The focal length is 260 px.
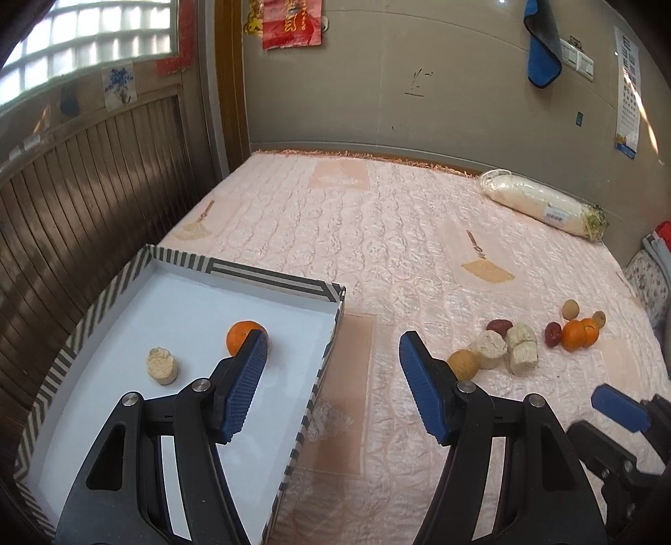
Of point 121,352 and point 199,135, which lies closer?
point 121,352

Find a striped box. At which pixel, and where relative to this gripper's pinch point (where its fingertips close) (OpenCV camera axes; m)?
(269,278), offset (-0.054, -0.031, 0.089)

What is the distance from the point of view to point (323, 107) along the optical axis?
58.9 centimetres

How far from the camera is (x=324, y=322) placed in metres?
0.214

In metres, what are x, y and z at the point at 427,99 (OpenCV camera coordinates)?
(0.249, -0.455, 0.528)

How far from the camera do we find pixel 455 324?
0.216 meters

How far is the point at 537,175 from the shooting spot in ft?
1.908

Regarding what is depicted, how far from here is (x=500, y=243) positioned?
1.035 feet

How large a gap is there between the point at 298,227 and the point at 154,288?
7.45 inches

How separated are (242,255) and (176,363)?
14.3cm

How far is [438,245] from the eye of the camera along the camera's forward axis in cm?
30.3

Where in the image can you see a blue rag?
(543, 50)

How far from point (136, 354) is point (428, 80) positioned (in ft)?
2.544

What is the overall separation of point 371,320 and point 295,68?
66.4 centimetres

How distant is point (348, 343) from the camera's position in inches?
7.95

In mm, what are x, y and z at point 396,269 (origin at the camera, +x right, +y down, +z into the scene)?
(68, -5, 266)

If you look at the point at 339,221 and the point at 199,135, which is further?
the point at 199,135

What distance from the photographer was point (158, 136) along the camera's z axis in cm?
37.8

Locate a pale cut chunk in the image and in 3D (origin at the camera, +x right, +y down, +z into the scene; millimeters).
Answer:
(162, 366), at (-130, 71, 159)
